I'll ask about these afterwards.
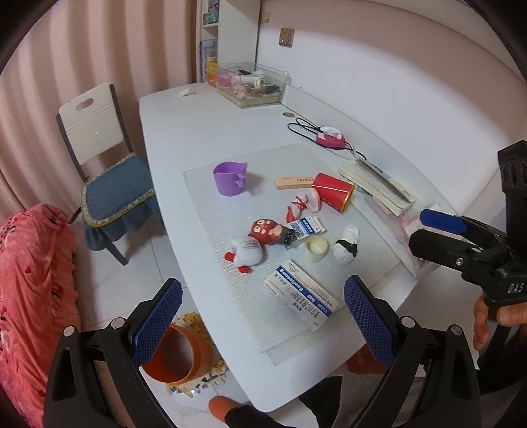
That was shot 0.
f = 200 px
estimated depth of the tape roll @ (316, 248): 339 mm.
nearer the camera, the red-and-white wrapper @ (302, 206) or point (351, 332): Point (351, 332).
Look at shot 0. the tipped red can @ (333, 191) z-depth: 375 mm.
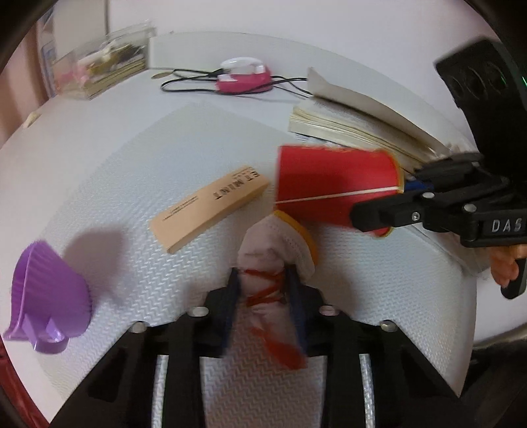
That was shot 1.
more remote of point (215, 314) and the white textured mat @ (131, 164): The white textured mat @ (131, 164).
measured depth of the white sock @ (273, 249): 109 mm.
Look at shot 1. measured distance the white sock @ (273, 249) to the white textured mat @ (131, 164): 168 mm.
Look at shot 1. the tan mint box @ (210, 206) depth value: 134 mm.
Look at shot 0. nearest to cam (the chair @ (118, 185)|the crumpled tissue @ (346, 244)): The crumpled tissue.
